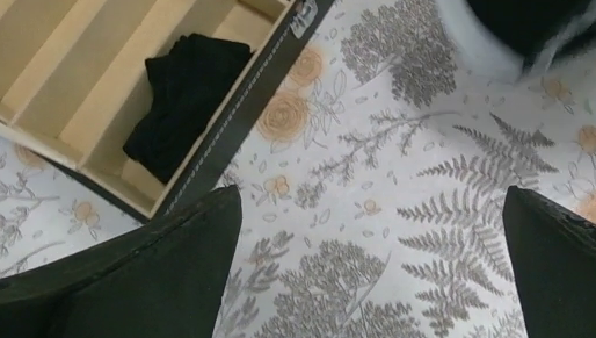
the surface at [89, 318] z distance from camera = 3.2 inches
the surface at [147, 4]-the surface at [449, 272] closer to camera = the surface at [449, 272]
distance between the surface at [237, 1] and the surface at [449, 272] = 9.9 inches
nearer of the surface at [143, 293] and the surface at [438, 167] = the surface at [143, 293]
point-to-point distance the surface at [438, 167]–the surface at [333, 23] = 5.3 inches
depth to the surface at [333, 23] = 14.7 inches
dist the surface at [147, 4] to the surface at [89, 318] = 14.0 inches
